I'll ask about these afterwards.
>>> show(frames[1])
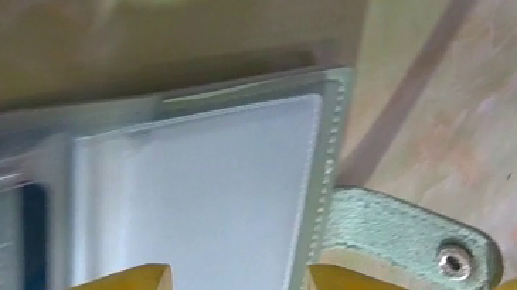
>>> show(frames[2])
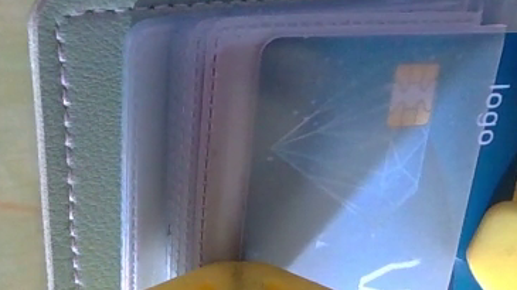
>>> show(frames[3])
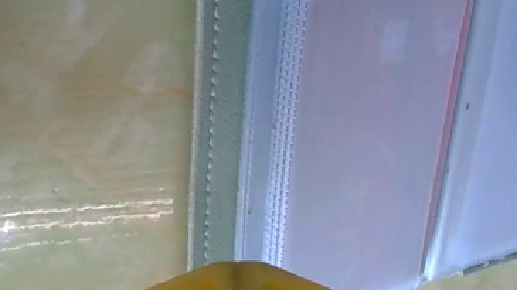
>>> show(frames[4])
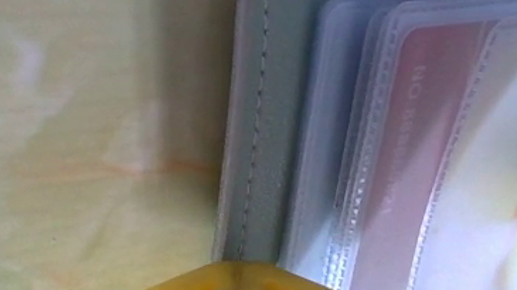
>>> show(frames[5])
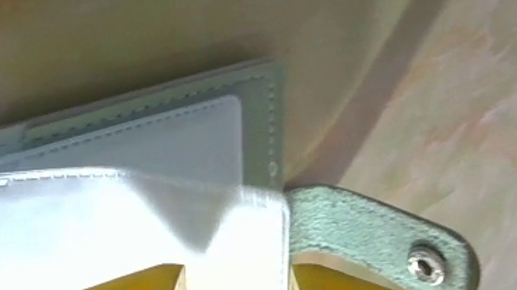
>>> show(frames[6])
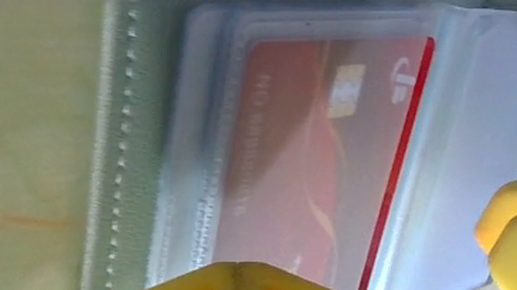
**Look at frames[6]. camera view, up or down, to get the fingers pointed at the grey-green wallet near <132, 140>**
up

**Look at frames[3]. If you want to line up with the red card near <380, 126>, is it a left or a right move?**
right

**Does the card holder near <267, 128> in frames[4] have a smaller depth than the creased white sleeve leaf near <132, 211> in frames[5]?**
yes

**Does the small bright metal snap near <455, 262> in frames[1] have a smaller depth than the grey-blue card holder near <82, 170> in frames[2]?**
no

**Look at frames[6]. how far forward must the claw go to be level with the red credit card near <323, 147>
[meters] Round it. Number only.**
0.02

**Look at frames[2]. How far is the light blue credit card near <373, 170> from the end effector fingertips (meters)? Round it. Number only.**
0.03

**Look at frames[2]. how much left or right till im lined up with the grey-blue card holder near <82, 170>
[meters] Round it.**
0.02 to the left

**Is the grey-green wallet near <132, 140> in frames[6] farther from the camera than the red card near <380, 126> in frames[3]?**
no

